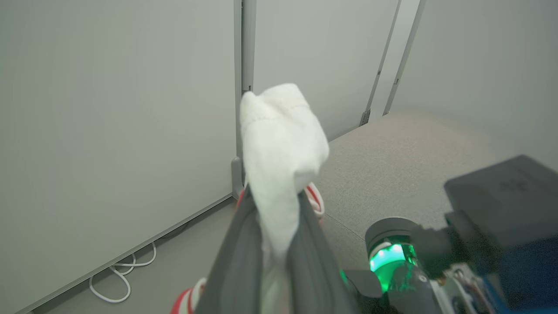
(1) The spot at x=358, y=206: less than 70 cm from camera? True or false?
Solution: true
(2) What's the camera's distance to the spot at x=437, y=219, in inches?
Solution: 17.2
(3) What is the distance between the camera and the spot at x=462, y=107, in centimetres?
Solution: 113.1
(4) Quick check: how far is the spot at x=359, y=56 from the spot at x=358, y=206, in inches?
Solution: 37.6
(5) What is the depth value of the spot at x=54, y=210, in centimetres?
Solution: 44.6
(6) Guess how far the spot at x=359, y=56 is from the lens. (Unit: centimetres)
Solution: 113.9
